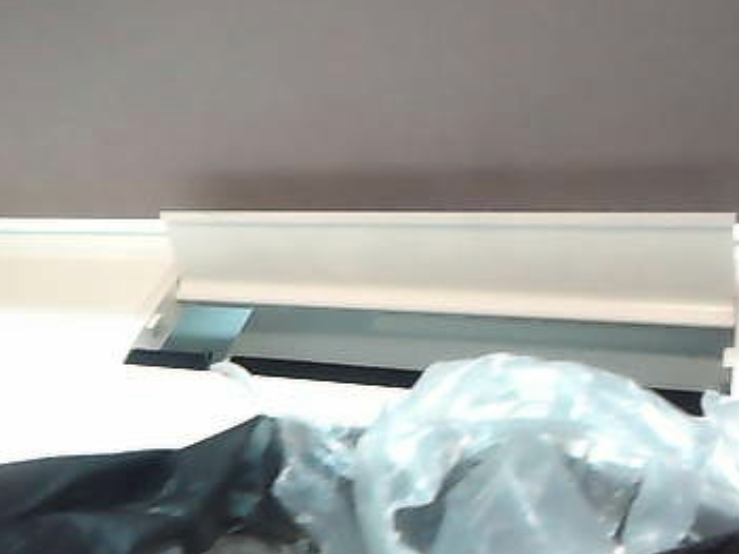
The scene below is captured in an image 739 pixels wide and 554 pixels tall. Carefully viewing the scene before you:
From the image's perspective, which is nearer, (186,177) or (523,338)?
(523,338)

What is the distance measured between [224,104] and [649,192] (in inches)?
10.61

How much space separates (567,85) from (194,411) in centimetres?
29.1

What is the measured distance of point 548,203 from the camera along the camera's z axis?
23.56 inches

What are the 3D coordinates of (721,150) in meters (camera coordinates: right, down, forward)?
(0.192, -0.070, 0.540)

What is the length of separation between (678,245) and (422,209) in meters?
0.162

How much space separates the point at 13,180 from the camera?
735 mm

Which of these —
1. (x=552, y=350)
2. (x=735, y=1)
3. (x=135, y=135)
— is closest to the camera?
(x=735, y=1)

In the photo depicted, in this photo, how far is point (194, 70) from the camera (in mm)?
607

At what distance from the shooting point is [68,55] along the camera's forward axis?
0.629 meters

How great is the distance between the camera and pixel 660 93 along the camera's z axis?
526mm

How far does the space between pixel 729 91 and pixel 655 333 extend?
13.7 cm

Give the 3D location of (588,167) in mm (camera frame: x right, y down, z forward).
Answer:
(128, -64, 571)

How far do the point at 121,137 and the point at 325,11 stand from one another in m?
0.198

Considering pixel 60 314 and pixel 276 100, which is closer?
pixel 276 100

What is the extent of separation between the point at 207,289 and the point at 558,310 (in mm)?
248

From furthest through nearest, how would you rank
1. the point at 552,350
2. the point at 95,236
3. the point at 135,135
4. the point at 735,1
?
the point at 95,236 → the point at 135,135 → the point at 552,350 → the point at 735,1

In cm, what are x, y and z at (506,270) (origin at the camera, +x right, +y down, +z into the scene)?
(8.4, -0.4, 59.7)

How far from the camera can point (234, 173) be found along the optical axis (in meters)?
0.659

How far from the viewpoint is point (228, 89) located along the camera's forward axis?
23.97 inches

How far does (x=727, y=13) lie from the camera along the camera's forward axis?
486 millimetres

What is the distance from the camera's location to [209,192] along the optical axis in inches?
26.77

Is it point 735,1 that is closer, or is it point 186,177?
point 735,1
